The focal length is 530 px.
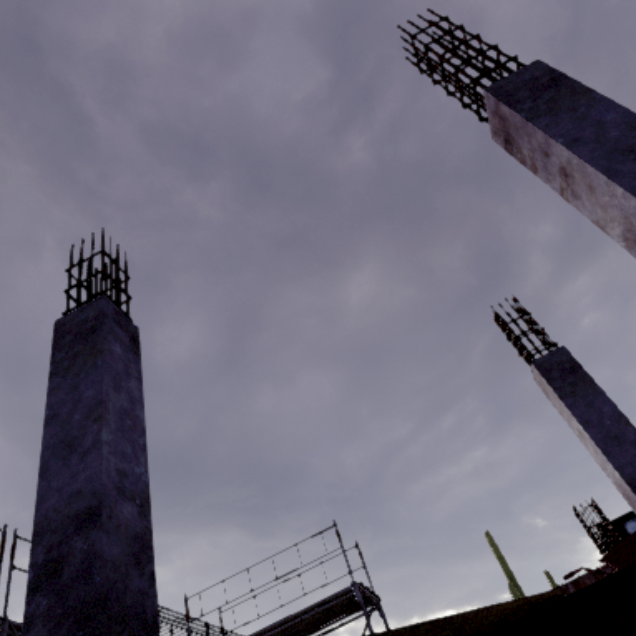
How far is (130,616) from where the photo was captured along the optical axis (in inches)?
141

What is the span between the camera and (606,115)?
4.34 meters

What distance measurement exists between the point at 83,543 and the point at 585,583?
28027 mm

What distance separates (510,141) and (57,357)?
4.94 meters

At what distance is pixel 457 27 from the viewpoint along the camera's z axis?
6312mm

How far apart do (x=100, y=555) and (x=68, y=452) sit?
1.05m

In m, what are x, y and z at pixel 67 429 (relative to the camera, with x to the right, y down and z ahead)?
(-2.11, 0.94, 4.53)

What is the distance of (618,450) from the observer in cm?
741

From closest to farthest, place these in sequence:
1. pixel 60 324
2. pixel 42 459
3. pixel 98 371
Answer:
pixel 42 459 < pixel 98 371 < pixel 60 324

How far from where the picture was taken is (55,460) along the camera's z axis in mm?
4355

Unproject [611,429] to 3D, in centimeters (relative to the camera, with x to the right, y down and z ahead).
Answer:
(428, 162, 762)

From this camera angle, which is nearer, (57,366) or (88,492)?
(88,492)

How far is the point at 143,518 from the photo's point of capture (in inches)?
168

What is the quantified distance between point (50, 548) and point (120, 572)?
1.84 feet

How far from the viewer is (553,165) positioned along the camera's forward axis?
4.64 meters

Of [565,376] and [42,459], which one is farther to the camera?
[565,376]

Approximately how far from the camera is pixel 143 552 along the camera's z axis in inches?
160

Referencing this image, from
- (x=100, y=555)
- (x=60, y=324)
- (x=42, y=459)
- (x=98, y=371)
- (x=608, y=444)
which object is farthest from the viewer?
(x=608, y=444)

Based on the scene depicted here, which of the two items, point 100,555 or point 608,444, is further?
point 608,444

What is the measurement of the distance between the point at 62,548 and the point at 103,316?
7.58 feet

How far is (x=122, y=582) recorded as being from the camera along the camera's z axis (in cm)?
367

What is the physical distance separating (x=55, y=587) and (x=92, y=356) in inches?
81.2

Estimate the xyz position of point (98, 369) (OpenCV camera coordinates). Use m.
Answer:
(-1.98, 0.47, 4.87)
